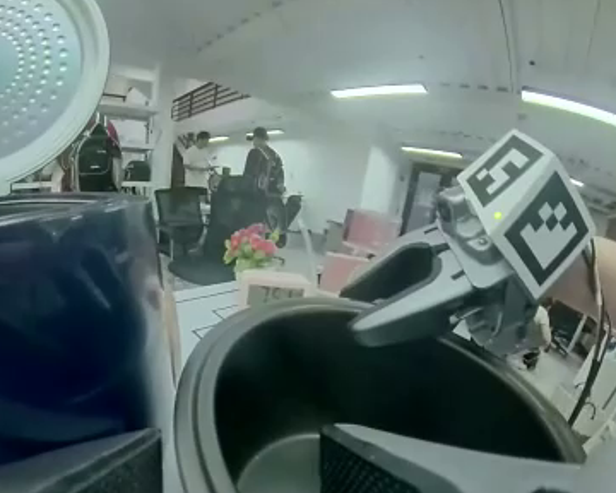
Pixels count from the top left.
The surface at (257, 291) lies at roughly 46.6cm from the camera.
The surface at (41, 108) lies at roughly 16.9cm from the camera.
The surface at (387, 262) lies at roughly 25.2cm from the camera.
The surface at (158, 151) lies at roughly 282.9cm from the camera.
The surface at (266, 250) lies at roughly 53.3cm from the camera.
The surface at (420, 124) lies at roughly 487.0cm from the camera.
